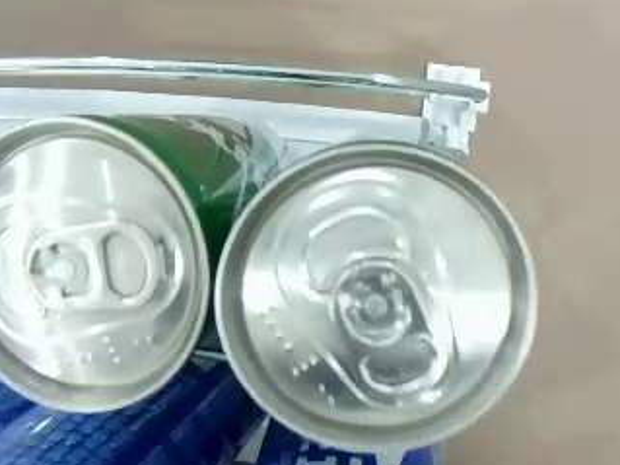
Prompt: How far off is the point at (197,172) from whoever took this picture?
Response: Somewhere near 12.2 centimeters.

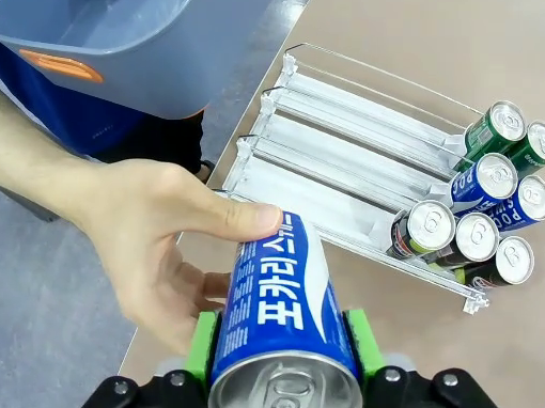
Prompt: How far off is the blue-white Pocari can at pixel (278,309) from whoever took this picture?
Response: Somewhere near 12.2 centimeters.

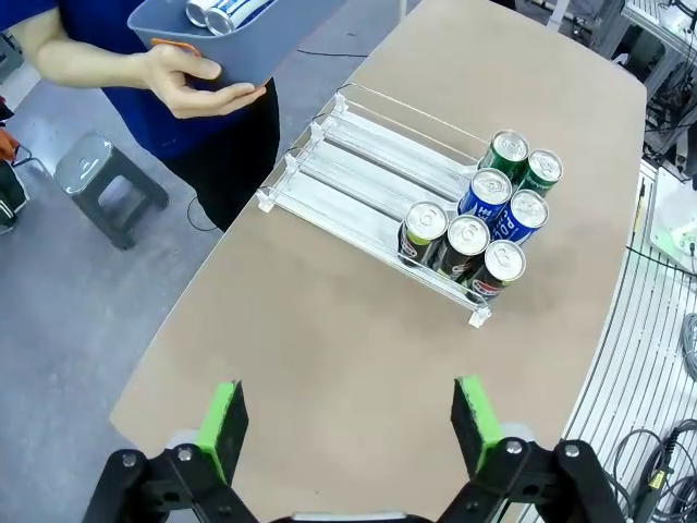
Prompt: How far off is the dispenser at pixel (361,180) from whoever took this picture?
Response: Somewhere near 60.6 centimeters.

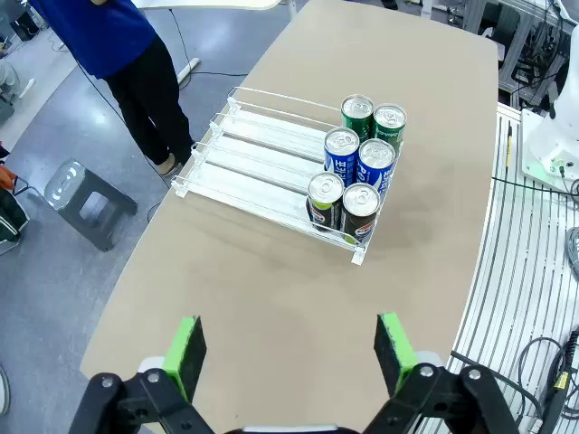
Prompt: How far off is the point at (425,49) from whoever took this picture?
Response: Somewhere near 71.7 centimeters.

